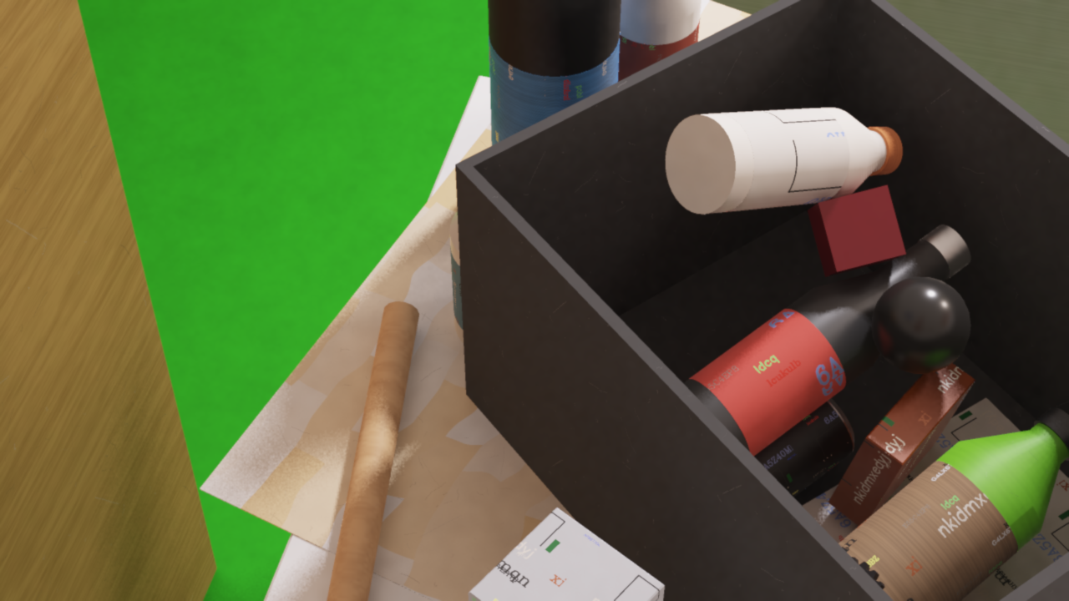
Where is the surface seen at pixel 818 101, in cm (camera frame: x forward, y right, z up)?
(126.2, 19.3, 13.5)

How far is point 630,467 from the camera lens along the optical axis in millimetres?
1067

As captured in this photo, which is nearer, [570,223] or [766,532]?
[766,532]

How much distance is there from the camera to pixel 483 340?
46.10 inches

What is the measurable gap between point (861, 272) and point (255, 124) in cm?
150.1

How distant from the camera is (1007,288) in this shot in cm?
118.9

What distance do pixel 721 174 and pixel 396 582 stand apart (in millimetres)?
327

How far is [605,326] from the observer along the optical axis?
3.297 feet

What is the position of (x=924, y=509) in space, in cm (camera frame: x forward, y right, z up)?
(104.8, 21.9, -11.8)

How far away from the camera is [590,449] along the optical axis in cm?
110.6

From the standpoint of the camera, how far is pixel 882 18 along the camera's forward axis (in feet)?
3.834

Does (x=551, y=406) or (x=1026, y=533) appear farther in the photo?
(x=551, y=406)

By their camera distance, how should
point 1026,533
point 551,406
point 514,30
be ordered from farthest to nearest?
1. point 514,30
2. point 551,406
3. point 1026,533

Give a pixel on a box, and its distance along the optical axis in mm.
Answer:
(899, 442), 1086 mm

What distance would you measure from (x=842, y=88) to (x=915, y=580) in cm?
36.2

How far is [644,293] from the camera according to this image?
128.6cm

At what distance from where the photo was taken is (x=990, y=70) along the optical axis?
171.0 cm

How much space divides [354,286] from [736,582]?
1494 mm
